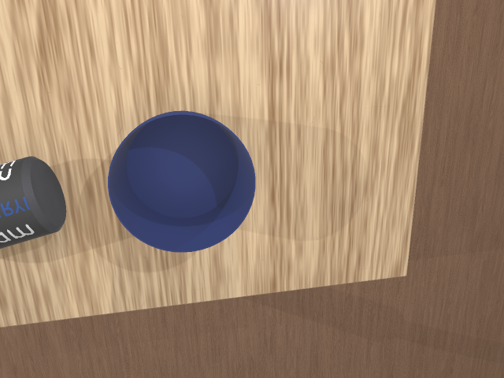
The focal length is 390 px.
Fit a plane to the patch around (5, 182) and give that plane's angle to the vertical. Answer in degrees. 47 degrees.
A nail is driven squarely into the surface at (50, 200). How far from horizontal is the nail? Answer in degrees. 0 degrees.
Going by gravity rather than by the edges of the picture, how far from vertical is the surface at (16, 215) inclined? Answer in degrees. 86 degrees.
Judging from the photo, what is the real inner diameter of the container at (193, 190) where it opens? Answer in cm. 11.3 cm.
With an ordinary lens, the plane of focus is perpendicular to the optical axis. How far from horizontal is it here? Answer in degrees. 20 degrees.
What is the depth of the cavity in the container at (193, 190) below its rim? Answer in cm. 6.1 cm.
